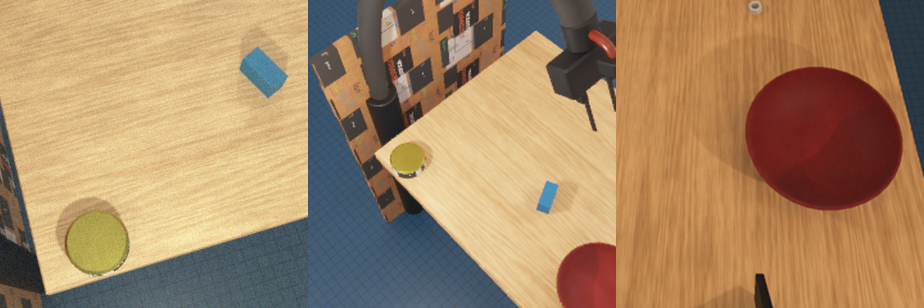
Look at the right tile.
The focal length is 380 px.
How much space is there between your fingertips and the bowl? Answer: 403 millimetres
